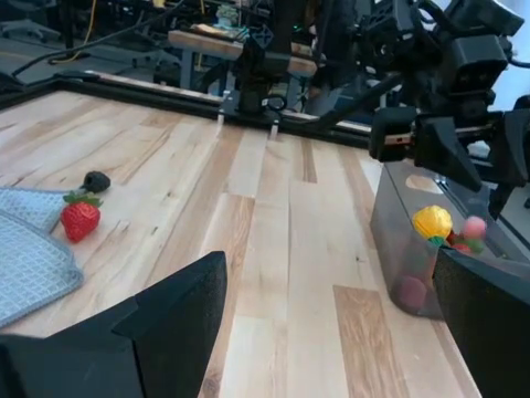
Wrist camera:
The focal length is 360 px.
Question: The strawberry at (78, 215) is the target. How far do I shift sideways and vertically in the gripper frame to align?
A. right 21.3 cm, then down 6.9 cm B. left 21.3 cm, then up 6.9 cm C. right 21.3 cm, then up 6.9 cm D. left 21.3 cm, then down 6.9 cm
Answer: D

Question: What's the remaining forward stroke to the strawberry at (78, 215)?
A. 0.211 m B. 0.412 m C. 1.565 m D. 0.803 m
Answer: A

